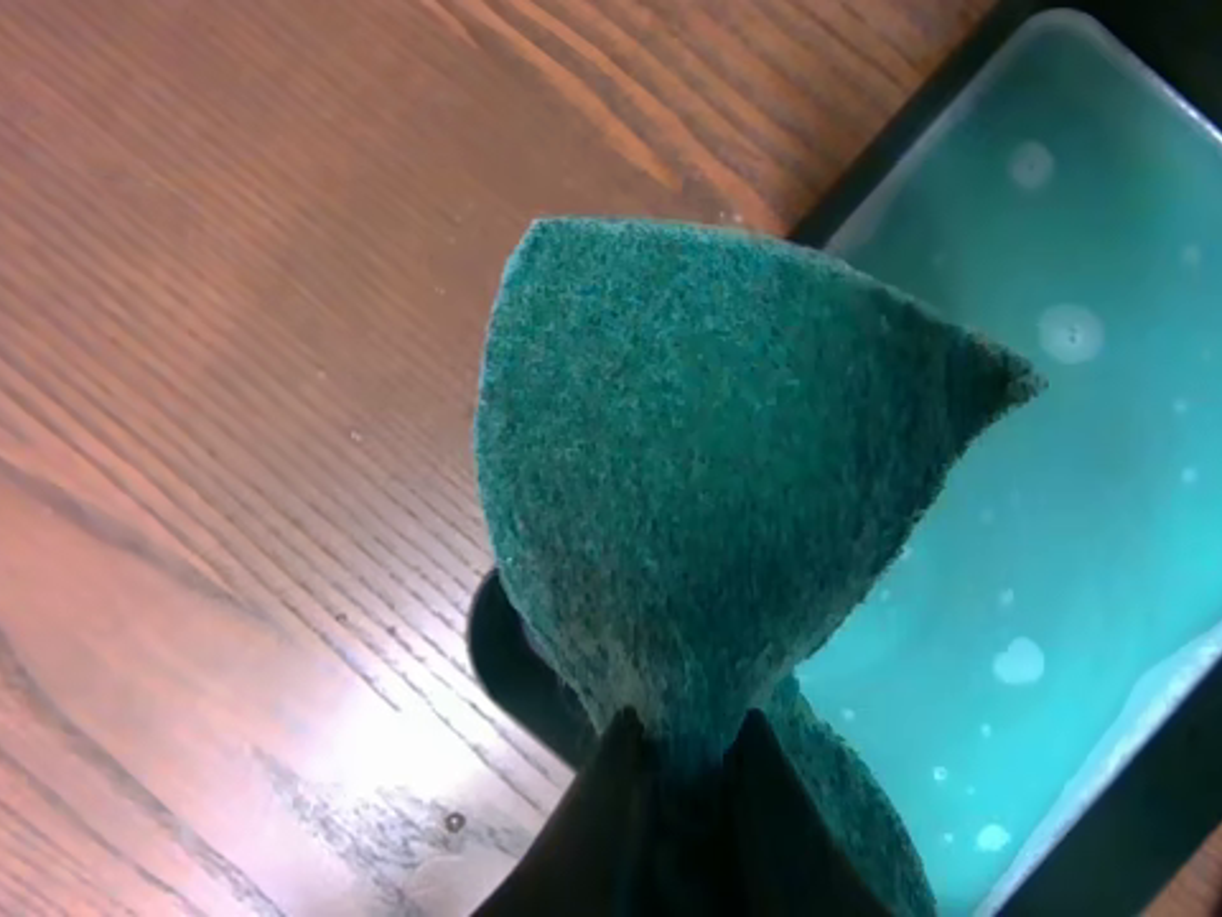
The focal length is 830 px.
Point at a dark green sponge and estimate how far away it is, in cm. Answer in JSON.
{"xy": [737, 406], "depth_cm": 8.8}
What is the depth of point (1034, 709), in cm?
25.0
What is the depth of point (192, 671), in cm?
25.2
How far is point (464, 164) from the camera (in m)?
0.253
